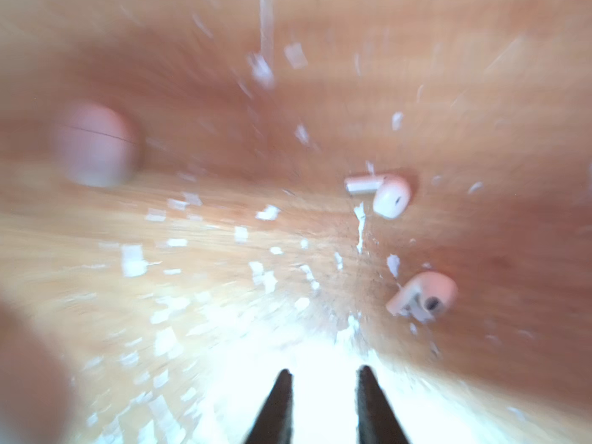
**Calculate the tool-frame translation, excluding approach, that aligns the gripper with the small white stemmed earbud at 393,195.**
Right: 1.2 inches, then up: 1.5 inches.

**Quick check: fingertips to the small white stemmed earbud at 393,195, along the approach axis, how far?**
Approx. 2.5 inches.

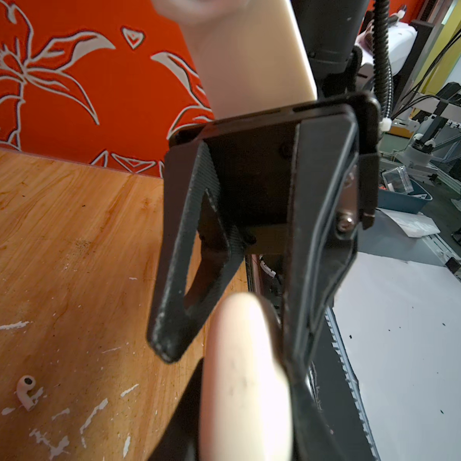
**Calculate the tool-frame translation, excluding approach, that aligns the gripper with the earbud at 25,383.**
Left: 8.5 inches, then down: 6.4 inches.

**Quick check: fingertips to the earbud at 25,383, along the approach axis, how far?**
Approx. 4.0 inches.

